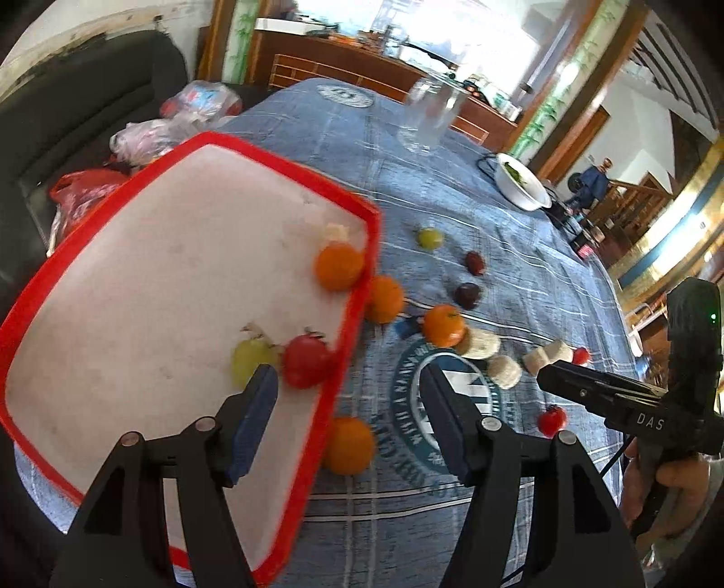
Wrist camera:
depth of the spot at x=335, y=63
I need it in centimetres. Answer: 82.8
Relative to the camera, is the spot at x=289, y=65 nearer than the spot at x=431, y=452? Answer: no
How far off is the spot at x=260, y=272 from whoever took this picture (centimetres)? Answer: 19.6
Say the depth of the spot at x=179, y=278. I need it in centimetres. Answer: 16.6
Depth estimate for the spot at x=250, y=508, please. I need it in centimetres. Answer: 11.0
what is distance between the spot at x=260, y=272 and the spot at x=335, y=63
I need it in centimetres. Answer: 111.6
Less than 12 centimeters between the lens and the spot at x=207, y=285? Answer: no
